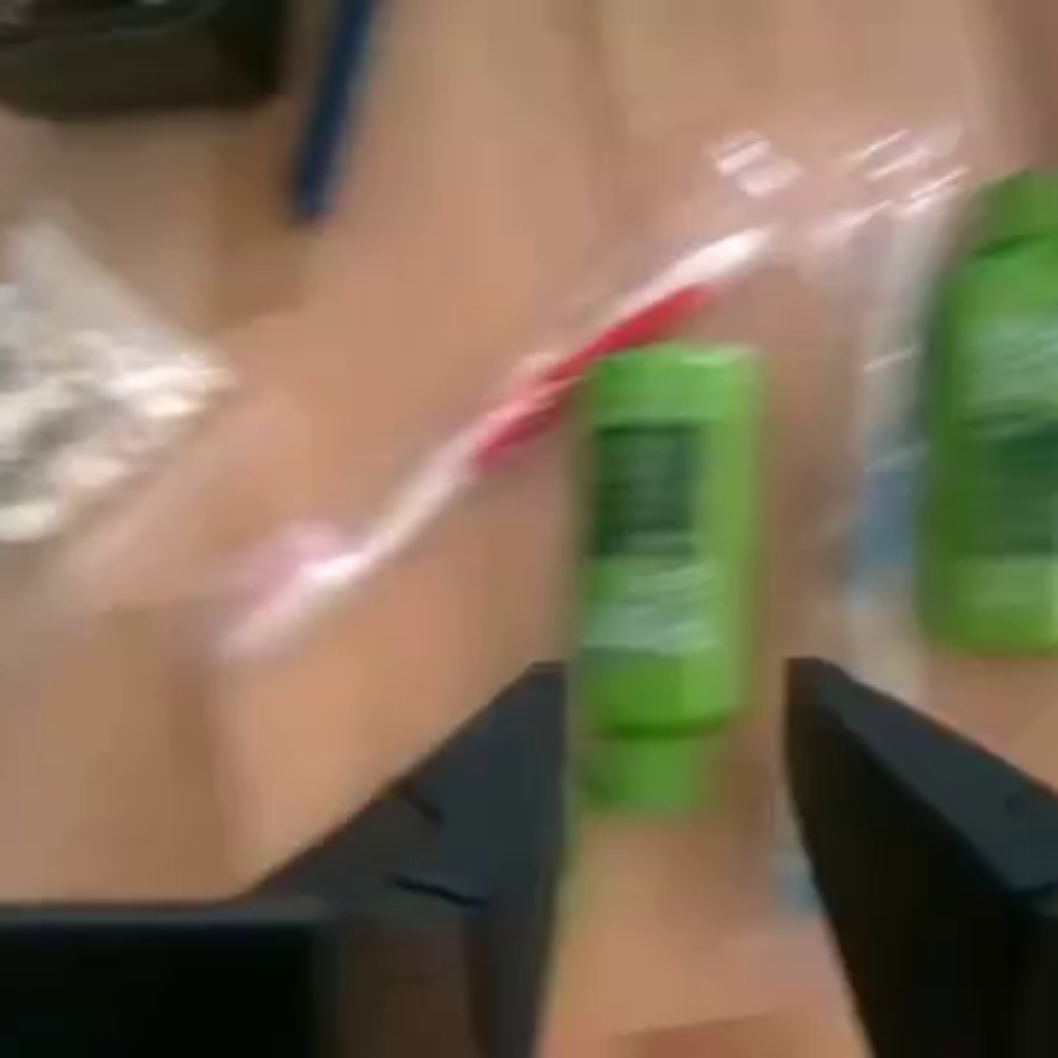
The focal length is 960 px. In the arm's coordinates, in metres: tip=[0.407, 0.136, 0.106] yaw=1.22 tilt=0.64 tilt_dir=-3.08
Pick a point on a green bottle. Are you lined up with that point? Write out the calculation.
Green bottle: pixel (1035, 357)
Spot straight below the gripper: (784, 717)
Offset right in the image ≈ 0.052 m
Offset up in the image ≈ 0.065 m
Image right, in the arm's axes = (cos(yaw), sin(yaw)) = (cos(1.22), sin(1.22)) = (0.344, 0.939)
Image up, in the arm's axes = (-sin(yaw), cos(yaw)) = (-0.939, 0.344)
Move = offset right * image right + offset up * image up = 0.052 * (0.344, 0.939) + 0.065 * (-0.939, 0.344) = (-0.043, 0.071) m
Target = tip + move = (0.407, 0.136) + (-0.043, 0.071) = (0.364, 0.207) m
Length of the move = sqrt((-0.043)^2 + 0.071^2) = 0.083 m
Lined up (within 0.02 m)? 0.083 >= 0.02, so no
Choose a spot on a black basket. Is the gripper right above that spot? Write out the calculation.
Black basket: pixel (101, 57)
Spot straight below the gripper: (784, 717)
Offset right in the image ≈ -0.167 m
Offset up in the image ≈ 0.169 m
Image right, in the arm's axes = (cos(yaw), sin(yaw)) = (cos(1.22), sin(1.22)) = (0.344, 0.939)
Image up, in the arm's axes = (-sin(yaw), cos(yaw)) = (-0.939, 0.344)
Move = offset right * image right + offset up * image up = -0.167 * (0.344, 0.939) + 0.169 * (-0.939, 0.344) = (-0.216, -0.099) m
Target = tip + move = (0.407, 0.136) + (-0.216, -0.099) = (0.191, 0.037) m
Length of the move = sqrt((-0.216)^2 + (-0.099)^2) = 0.238 m
Lined up (within 0.02 m)? 0.238 >= 0.02, so no
